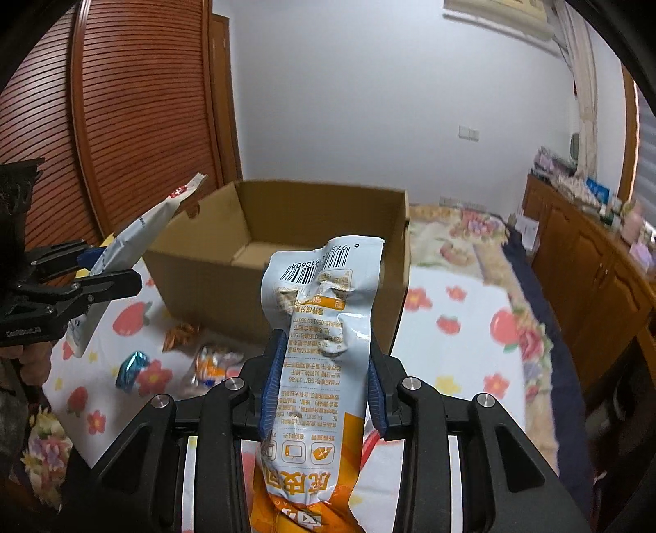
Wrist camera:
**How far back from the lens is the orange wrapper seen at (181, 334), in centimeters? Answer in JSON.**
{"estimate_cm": 27.1}

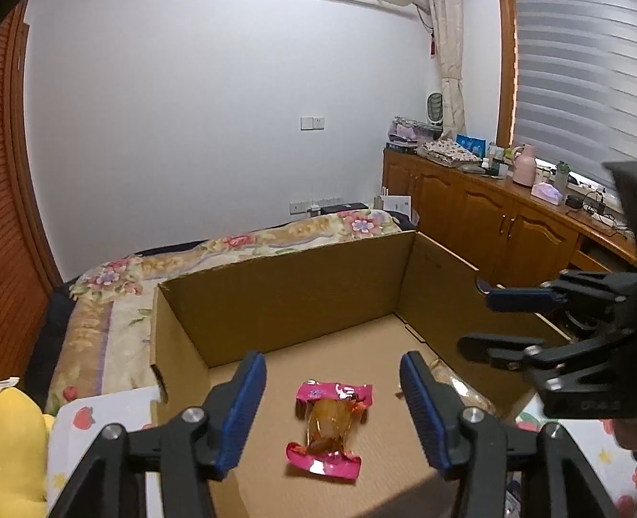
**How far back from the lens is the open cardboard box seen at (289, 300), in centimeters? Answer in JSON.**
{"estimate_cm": 31.9}

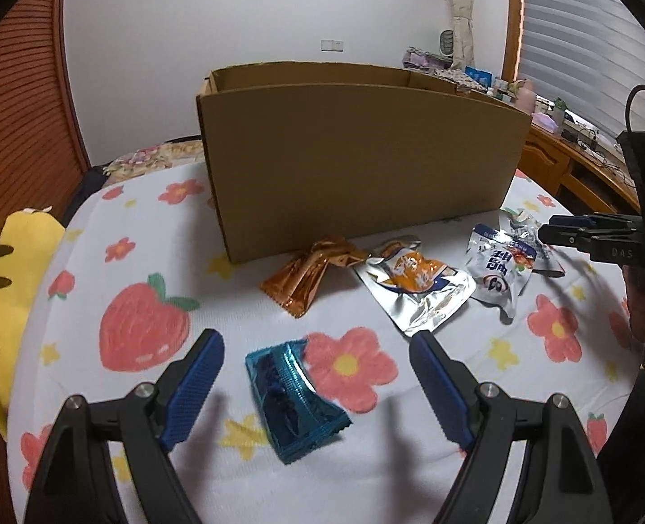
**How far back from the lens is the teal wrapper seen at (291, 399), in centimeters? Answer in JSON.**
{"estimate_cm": 11.4}

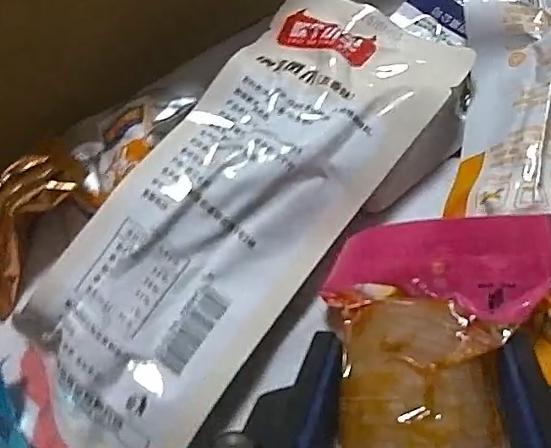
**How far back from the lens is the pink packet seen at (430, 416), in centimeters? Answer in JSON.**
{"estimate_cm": 9.6}

